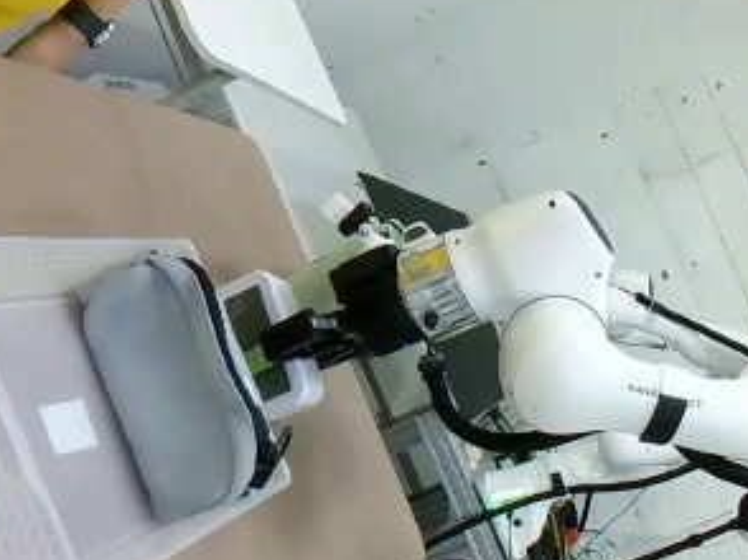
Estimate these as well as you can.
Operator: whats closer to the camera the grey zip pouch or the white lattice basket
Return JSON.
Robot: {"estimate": "white lattice basket"}
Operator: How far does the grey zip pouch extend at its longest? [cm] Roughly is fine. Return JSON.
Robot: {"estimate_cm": 19}
